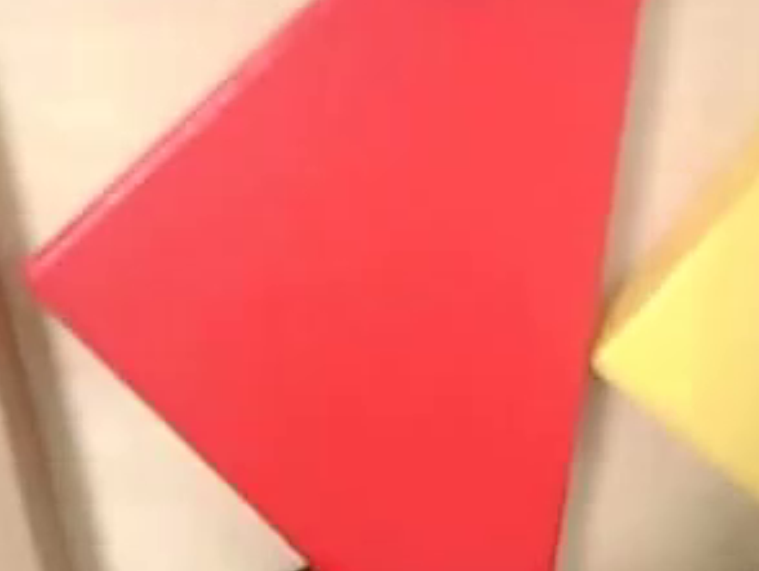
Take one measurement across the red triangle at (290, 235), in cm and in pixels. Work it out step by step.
Real size ≈ 4.8 cm
Endpoints: (90, 207), (596, 278)
Apparent size = √((596 − 90)² + (278 − 207)²) = 511 px
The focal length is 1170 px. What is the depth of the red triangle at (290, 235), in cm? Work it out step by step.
Depth = focal length × real size ÷ apparent size = 1170 × 4.8 ÷ 511 = 11.0 cm
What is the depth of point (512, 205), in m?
0.111
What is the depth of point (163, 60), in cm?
10.9
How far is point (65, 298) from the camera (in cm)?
10.9
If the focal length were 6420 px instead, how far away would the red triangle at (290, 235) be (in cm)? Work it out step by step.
Depth = focal length × real size ÷ apparent size = 6420 × 4.8 ÷ 511 = 60.3 cm
